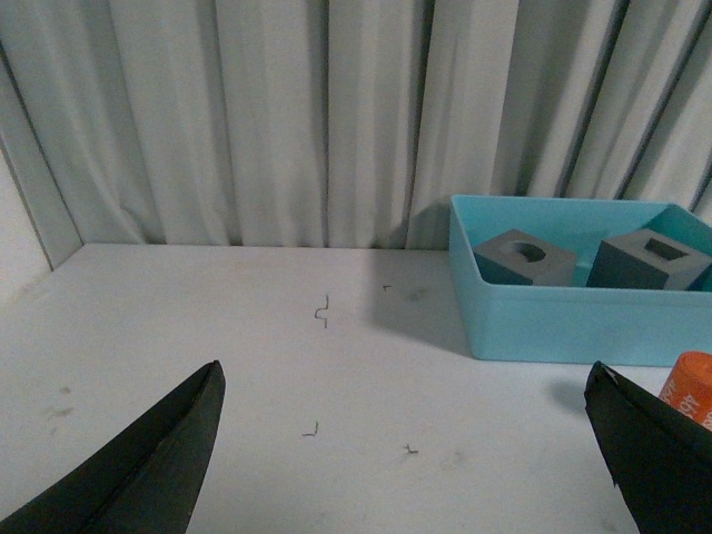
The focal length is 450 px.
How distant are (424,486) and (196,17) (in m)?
0.549

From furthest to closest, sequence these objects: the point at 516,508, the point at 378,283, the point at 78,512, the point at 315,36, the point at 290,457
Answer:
1. the point at 378,283
2. the point at 315,36
3. the point at 290,457
4. the point at 516,508
5. the point at 78,512

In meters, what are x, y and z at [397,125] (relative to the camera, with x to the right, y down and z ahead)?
(0.054, -0.193, 0.576)

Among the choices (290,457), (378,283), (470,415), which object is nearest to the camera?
(290,457)

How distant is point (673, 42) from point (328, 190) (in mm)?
450

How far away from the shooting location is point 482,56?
51.7 cm

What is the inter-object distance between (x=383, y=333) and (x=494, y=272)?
0.145m

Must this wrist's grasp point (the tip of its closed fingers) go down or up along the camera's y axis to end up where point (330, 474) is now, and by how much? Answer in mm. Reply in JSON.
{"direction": "down", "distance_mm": 145}

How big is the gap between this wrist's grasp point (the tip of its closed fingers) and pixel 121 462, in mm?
57

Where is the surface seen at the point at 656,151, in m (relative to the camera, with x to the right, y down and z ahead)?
(0.406, -0.165, 0.594)

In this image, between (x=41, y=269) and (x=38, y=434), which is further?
(x=41, y=269)

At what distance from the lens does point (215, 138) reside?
1.945ft

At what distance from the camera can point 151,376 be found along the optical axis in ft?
1.510

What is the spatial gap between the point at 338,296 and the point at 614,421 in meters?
0.499

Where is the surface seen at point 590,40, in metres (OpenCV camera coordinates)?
(0.276, -0.275, 0.518)

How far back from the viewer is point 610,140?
0.582 m

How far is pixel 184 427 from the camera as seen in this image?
80 mm

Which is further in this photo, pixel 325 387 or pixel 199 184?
pixel 199 184

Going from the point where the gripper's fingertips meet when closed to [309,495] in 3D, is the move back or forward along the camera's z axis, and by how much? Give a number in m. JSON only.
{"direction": "forward", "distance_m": 0.248}

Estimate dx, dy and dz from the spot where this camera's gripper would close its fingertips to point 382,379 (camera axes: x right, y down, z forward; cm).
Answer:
(1.8, 8.8, 35.8)

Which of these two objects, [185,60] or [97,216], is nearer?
[185,60]

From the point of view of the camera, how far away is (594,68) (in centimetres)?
54.9

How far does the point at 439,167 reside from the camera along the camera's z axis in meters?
0.600

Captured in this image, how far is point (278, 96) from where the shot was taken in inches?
21.77

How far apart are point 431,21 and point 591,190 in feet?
1.048

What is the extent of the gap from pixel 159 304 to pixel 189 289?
0.043 m

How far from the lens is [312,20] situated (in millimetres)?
515
